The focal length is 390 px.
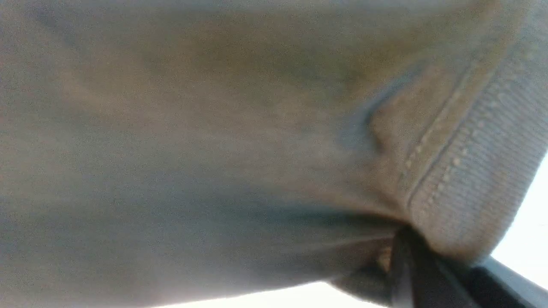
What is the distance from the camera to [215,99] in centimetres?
11.3

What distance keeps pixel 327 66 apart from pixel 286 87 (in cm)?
1.3

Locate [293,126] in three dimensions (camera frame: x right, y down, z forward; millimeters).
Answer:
(3, -10, 114)

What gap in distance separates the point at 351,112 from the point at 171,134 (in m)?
0.054

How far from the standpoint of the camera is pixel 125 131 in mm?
116

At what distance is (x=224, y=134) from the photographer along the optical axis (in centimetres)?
11.5

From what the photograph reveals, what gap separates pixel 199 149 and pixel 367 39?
58 mm

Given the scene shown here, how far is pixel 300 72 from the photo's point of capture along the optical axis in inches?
4.43

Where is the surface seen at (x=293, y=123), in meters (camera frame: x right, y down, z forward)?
(0.003, -0.011, 0.114)

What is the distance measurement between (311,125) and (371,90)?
20 millimetres

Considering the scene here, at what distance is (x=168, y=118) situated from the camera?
0.376 ft

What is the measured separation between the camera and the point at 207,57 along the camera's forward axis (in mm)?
110

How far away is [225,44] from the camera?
4.33 inches

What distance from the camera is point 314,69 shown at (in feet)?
0.369

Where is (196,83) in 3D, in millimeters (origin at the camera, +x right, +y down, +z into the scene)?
(-25, -22, 112)

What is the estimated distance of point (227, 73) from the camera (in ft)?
0.366

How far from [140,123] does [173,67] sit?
0.020m

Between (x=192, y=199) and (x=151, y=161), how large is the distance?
1.7cm
